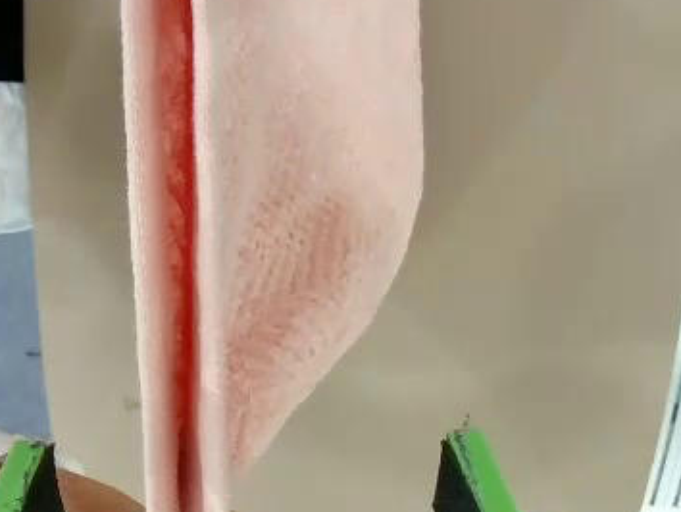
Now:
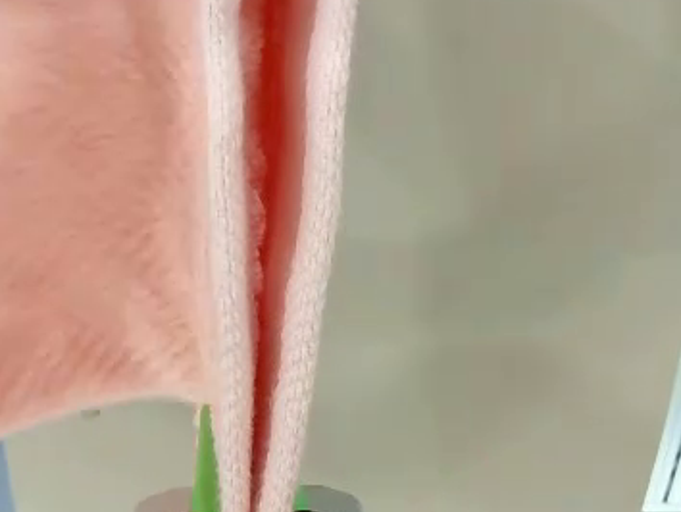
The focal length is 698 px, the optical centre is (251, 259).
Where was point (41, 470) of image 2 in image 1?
[80, 458]
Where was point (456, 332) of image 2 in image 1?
[459, 333]
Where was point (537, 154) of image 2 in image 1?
[532, 168]
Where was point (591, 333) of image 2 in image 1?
[586, 336]
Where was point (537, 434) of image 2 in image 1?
[537, 431]
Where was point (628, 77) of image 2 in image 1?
[617, 95]
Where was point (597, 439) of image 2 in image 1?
[595, 438]
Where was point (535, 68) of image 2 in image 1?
[529, 87]
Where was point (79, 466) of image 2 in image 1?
[115, 455]
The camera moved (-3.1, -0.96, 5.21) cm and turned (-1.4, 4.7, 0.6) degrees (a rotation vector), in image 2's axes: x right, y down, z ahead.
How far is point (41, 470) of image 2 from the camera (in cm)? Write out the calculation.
Match in image 1: (80, 458)
Lens distortion: too large to triangulate
Depth ≈ 63.6 cm
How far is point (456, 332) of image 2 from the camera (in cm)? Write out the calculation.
Match in image 1: (459, 333)
Lens distortion: too large to triangulate
Depth ≈ 51.2 cm
